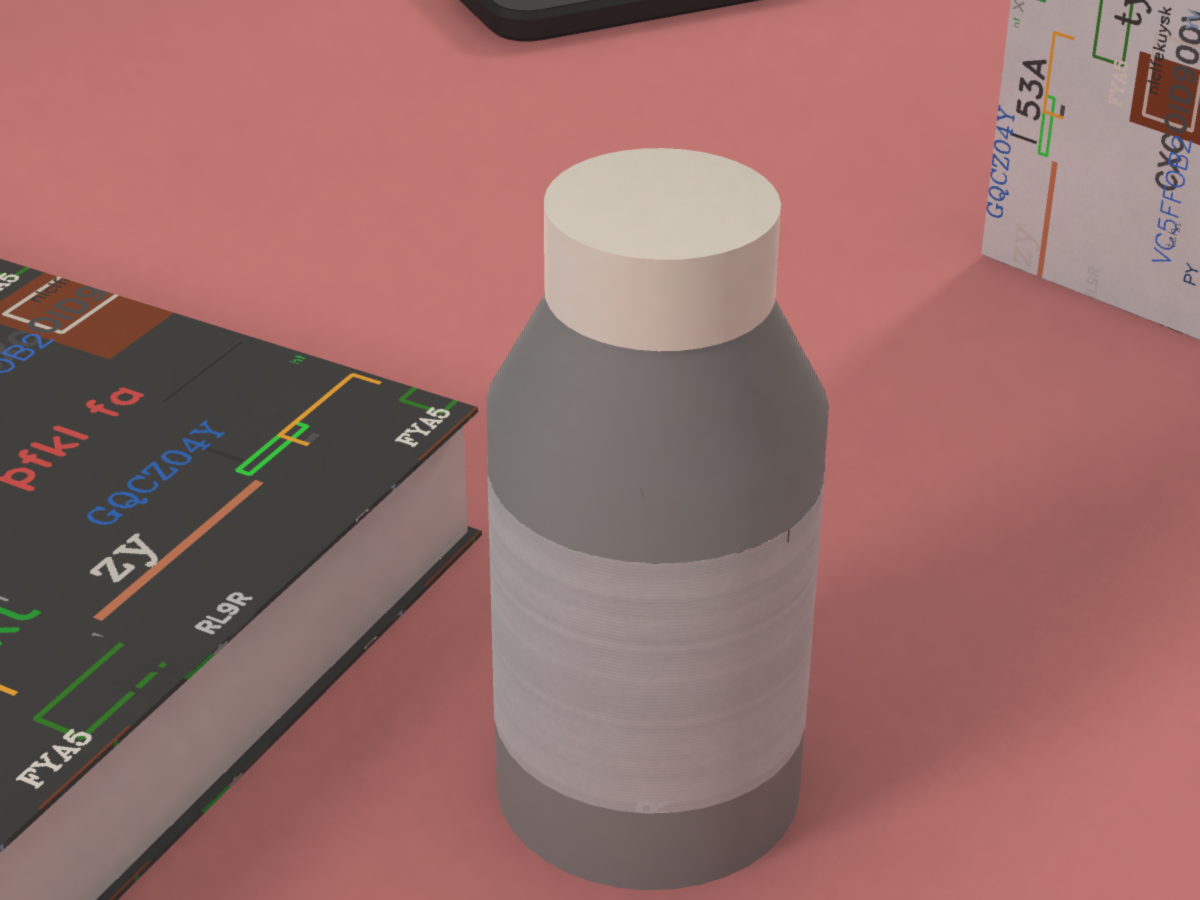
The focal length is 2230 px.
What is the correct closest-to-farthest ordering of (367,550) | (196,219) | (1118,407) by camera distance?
(367,550), (1118,407), (196,219)

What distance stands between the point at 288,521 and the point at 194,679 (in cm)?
3.5

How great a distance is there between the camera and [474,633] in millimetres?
367

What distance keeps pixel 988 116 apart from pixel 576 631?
0.892 feet

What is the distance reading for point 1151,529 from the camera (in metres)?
0.39

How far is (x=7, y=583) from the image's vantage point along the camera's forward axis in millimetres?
333

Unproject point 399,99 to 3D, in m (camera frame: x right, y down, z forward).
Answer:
(-0.048, -0.084, 0.534)

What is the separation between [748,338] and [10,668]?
0.12 m

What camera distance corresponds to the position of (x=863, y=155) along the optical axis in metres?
0.51

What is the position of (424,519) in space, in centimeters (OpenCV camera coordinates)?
(-2.9, 1.2, 37.3)

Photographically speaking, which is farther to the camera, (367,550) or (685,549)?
(367,550)

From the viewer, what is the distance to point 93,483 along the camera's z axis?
355 millimetres

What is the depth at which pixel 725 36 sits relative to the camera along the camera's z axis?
1.856 ft

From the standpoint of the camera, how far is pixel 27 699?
0.31 meters

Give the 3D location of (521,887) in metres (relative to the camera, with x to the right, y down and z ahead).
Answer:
(-0.011, 0.063, 0.319)

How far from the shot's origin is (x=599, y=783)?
30.9 centimetres

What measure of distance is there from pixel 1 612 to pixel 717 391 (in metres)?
0.12

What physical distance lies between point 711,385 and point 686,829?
0.229ft

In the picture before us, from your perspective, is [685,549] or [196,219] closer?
[685,549]

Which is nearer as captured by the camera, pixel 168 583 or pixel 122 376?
pixel 168 583

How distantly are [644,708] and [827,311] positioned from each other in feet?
0.56

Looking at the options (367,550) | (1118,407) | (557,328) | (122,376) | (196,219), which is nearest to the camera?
(557,328)

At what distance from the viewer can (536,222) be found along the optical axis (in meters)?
0.48
